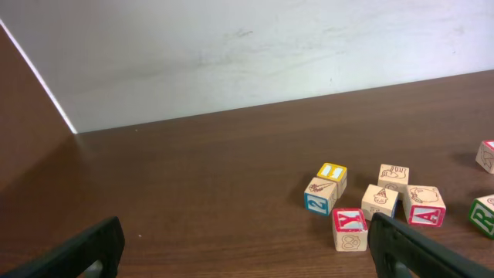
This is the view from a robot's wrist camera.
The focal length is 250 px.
The Euclidean distance from the gripper fingertips to the picture block @ x=332, y=173 is 248 mm.
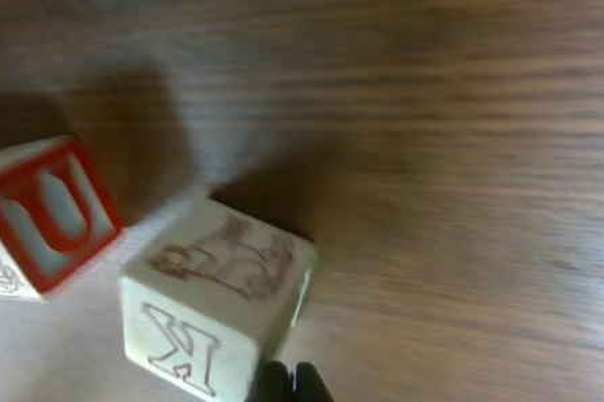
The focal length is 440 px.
The Euclidean distance from the gripper fingertips to the picture block @ x=214, y=284 is 28 mm.
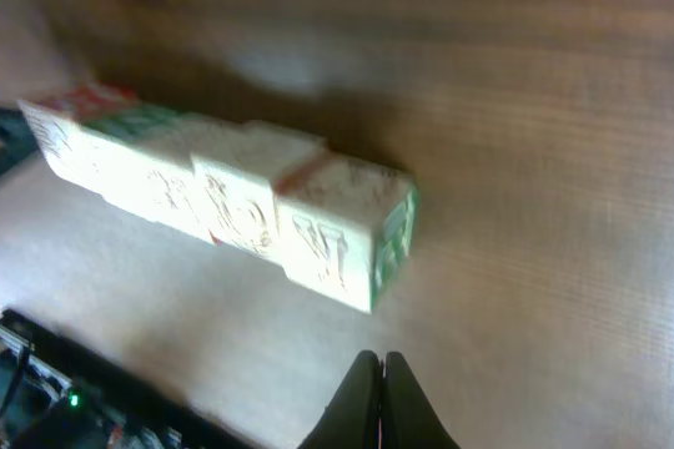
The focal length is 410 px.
The Euclidean distance from the gripper fingertips to the picture block @ x=347, y=207 is 41 mm.
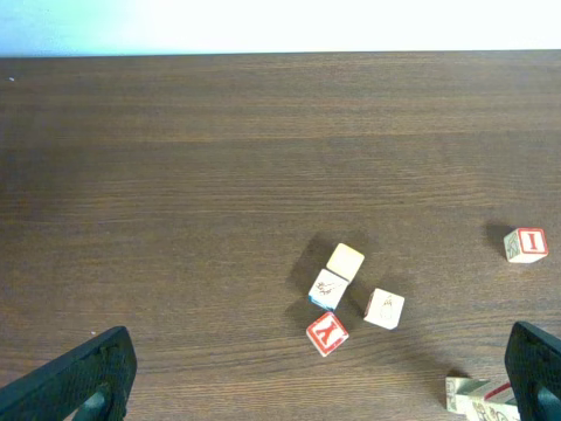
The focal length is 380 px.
The Euclidean distance from the gripper fingertips to the red-lettered end block @ x=326, y=332 is 279 mm.
